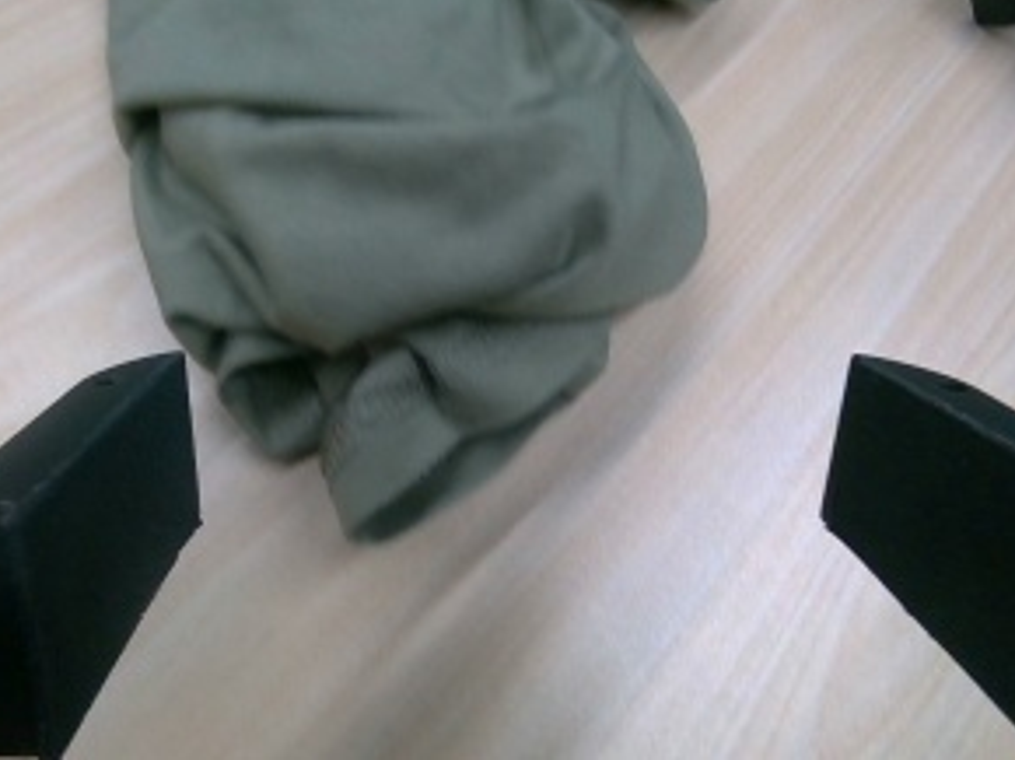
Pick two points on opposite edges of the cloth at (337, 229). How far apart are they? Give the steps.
Real size ≈ 12.6 cm
Endpoints: (138, 229), (705, 229)
Apparent size = 705 − 138 = 567 px
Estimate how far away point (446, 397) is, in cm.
15.6
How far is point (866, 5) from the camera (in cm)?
25.6
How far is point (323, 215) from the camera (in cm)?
14.4
